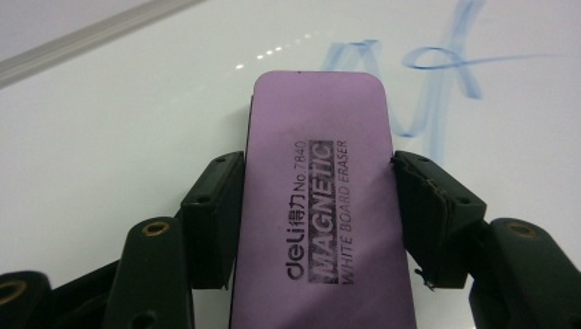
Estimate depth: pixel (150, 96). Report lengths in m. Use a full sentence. The distance between the lens and pixel (150, 96) is 0.149 m.
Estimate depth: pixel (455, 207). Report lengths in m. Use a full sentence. The distance between the lens and pixel (455, 207) is 0.065 m.
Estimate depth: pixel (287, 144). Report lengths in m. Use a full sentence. The distance between the lens and pixel (287, 144) is 0.093 m.
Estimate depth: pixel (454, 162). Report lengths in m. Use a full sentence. The distance between the lens and pixel (454, 162) is 0.133 m.
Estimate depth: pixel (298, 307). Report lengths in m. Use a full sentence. The distance between the lens and pixel (298, 307) is 0.074 m.
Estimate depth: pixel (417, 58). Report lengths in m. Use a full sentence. The distance between the lens and pixel (417, 58) is 0.159 m.
